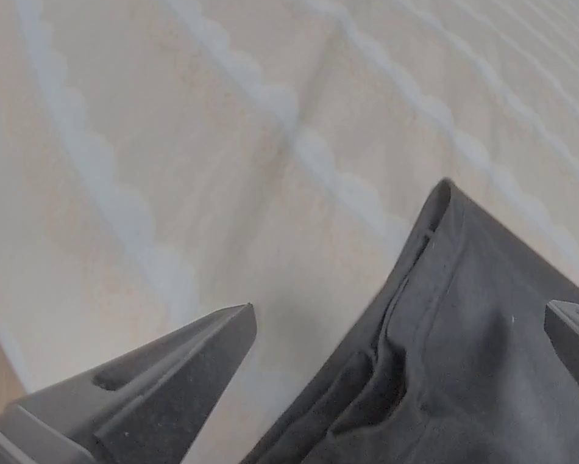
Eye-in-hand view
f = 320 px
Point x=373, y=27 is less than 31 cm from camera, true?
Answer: Yes.
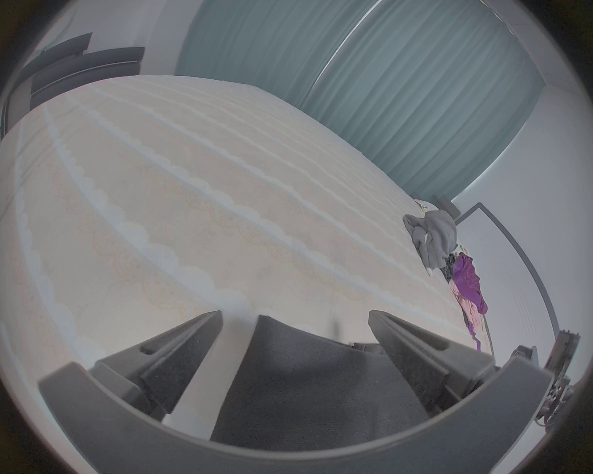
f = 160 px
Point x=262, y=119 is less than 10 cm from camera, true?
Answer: No.
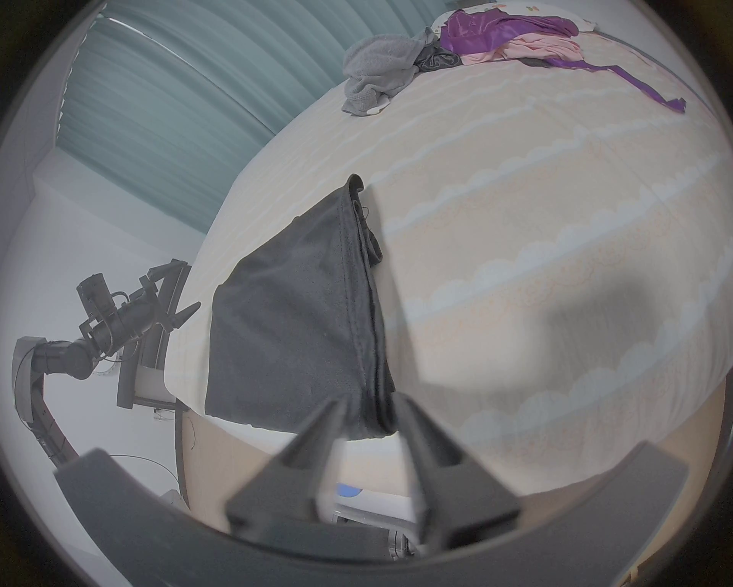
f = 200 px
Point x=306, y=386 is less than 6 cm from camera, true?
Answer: No.
